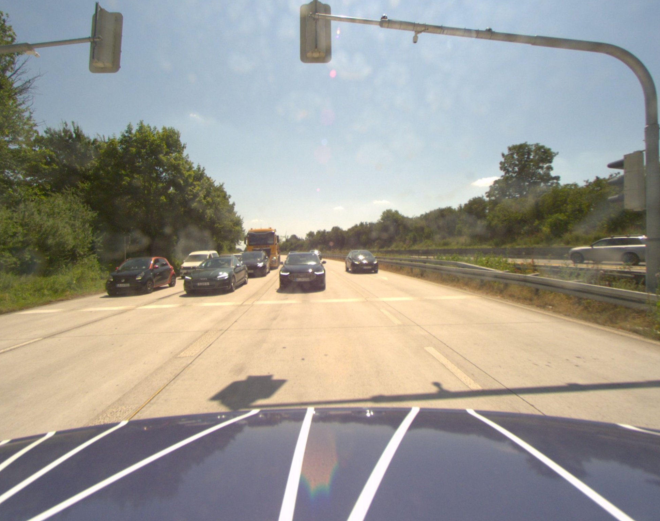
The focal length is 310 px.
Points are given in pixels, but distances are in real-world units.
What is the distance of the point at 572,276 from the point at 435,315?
11.5 ft

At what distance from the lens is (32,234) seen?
1376 centimetres

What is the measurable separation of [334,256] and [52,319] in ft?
134

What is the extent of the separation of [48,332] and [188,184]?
1995 centimetres

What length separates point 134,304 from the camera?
10323mm

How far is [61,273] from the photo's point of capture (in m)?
15.3

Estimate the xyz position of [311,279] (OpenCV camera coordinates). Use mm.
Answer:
(-741, 694, 11437)

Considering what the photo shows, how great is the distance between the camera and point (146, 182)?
26.8m

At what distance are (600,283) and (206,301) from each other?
11.0 metres

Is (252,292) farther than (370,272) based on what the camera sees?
No

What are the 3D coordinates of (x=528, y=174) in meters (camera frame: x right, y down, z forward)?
(24.75, -10.82, 40.56)

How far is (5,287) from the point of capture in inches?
459

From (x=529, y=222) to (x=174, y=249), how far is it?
37578mm

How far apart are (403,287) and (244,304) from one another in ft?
22.3

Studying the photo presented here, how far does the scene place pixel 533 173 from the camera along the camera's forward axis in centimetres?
3980

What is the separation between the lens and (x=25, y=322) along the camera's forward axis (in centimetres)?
803

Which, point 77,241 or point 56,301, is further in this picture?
point 77,241

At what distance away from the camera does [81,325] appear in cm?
750

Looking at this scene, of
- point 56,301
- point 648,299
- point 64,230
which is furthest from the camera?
point 64,230

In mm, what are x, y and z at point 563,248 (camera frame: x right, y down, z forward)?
(19863, -1033, 27931)

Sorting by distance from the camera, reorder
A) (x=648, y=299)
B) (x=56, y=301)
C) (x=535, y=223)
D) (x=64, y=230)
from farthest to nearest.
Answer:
(x=535, y=223)
(x=64, y=230)
(x=56, y=301)
(x=648, y=299)

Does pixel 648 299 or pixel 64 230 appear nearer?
pixel 648 299

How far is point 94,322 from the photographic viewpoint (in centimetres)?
778
